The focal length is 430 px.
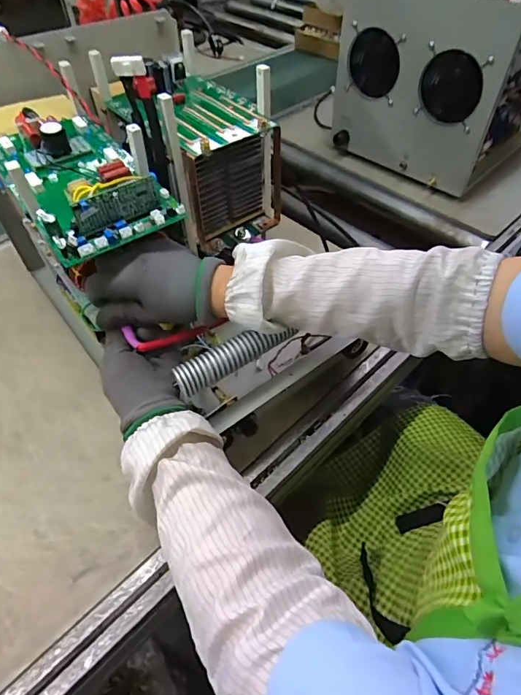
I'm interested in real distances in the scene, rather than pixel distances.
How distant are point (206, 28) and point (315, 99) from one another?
1.775 feet

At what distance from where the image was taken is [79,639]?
0.406 m

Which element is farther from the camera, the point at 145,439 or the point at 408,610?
the point at 408,610

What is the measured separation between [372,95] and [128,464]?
0.820 metres

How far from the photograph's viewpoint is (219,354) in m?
0.423

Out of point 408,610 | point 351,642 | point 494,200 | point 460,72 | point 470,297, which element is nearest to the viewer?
point 351,642

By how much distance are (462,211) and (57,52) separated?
0.705m

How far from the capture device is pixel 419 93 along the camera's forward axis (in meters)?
0.757

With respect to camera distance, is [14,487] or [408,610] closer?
[408,610]

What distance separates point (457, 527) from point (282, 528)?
0.137 meters

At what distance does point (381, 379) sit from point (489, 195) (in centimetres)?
53.6

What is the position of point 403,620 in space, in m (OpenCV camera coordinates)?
(0.146, 0.278, 0.430)

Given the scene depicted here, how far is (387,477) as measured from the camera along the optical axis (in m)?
0.669

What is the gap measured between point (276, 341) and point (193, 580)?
0.231 m

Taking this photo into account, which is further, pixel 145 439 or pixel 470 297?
pixel 145 439

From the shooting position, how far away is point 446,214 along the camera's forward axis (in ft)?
2.723

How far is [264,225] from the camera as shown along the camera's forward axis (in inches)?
23.37

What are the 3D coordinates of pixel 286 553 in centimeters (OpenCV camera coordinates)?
(2.0, 15.4, 31.9)

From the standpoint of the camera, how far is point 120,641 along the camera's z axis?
15.98 inches

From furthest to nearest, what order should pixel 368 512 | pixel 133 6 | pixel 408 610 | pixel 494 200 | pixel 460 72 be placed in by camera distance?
pixel 133 6, pixel 494 200, pixel 460 72, pixel 368 512, pixel 408 610

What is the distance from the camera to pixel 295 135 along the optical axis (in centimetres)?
102.2

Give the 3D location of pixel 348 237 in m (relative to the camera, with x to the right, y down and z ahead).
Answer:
(0.170, -0.210, 0.823)

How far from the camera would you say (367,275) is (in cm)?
36.9
